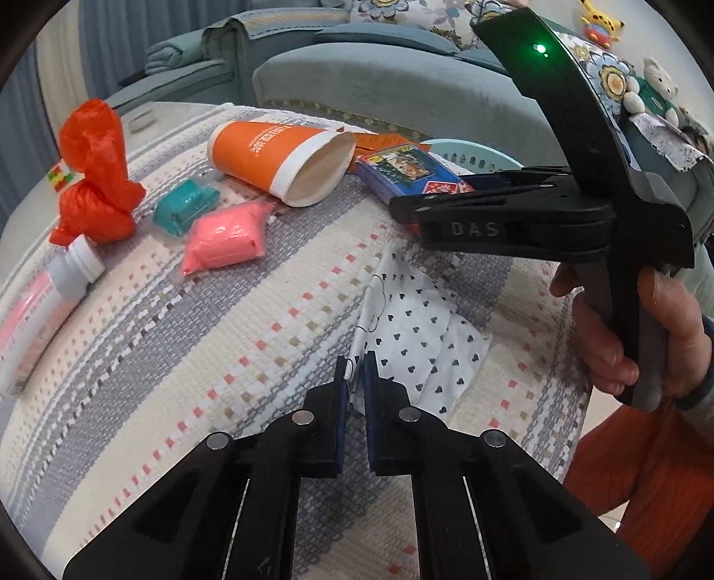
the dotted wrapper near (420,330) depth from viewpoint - 5.4 inches.
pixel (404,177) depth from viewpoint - 7.1 inches.
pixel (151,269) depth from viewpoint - 6.1 inches.
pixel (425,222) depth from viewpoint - 4.2 inches.
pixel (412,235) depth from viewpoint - 7.0 inches.
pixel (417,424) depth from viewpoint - 2.9 inches.
